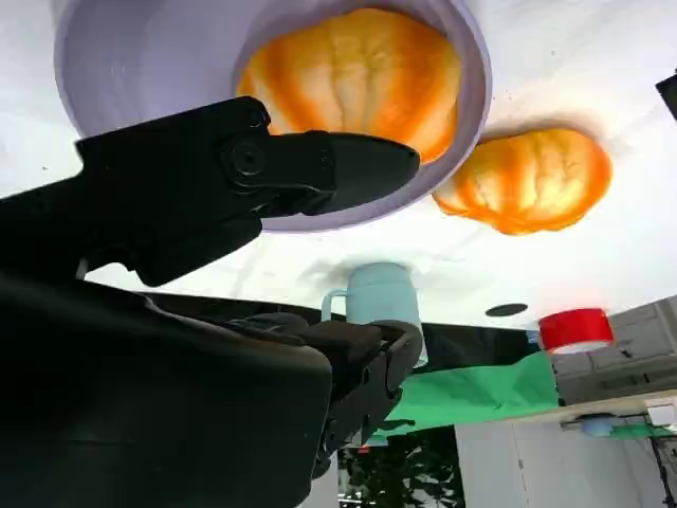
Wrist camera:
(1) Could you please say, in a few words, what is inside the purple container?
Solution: An orange-and-yellow bread-like item
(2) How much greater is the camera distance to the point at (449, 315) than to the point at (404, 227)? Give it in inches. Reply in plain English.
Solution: The point at (449, 315) sits 9.5 in further back.
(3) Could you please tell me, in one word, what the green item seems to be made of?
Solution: Fabric
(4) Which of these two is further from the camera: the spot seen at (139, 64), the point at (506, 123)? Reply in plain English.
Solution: The point at (506, 123), I'd say.
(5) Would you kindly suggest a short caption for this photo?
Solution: Robot gripper above bread and bowl
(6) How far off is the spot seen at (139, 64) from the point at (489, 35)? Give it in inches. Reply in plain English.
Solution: approx 6.5 in
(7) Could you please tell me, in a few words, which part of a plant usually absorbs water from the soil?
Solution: The roots
